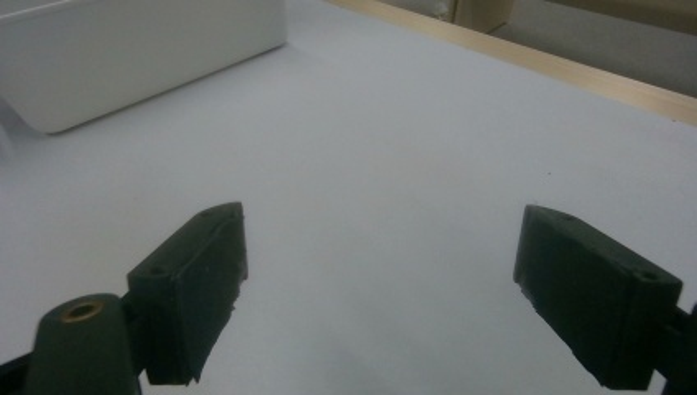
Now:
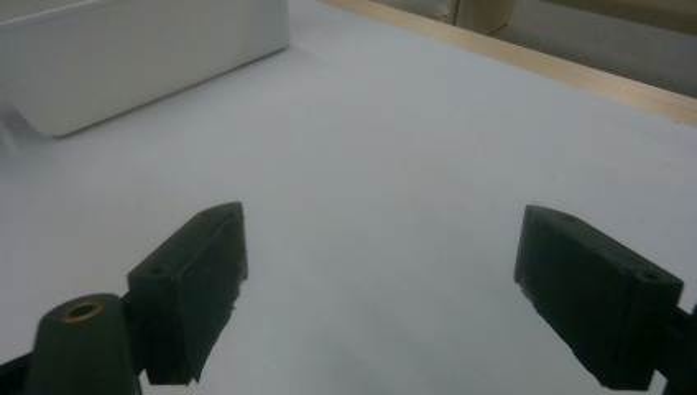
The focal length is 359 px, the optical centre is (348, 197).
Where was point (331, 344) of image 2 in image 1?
[328, 345]
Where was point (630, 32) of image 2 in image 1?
[628, 30]
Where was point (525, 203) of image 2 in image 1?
[524, 203]
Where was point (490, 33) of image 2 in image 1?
[489, 31]
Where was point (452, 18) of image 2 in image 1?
[451, 17]
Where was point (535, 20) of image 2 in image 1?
[533, 18]
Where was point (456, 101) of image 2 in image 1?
[455, 99]
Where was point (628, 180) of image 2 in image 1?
[627, 179]
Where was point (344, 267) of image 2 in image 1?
[342, 267]
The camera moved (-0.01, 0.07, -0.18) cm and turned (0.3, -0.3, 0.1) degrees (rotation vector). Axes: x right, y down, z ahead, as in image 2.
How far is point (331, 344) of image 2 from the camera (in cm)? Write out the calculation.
Same point in image 1: (328, 345)
Lens distortion: small
Corrected for the turn = (328, 345) rotated by (-0.3, 0.3, -0.1) degrees = (330, 347)
Shift in y = 347 - 344 = 3 px, too small to triangulate
Depth by eye ≈ 18.0 cm
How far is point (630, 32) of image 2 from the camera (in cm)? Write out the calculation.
Same point in image 1: (628, 30)
Lens distortion: small
Corrected for the turn = (628, 30) rotated by (-0.3, 0.3, -0.1) degrees = (630, 31)
Shift in y = 31 - 32 = -1 px, too small to triangulate
Depth by eye ≈ 196.0 cm
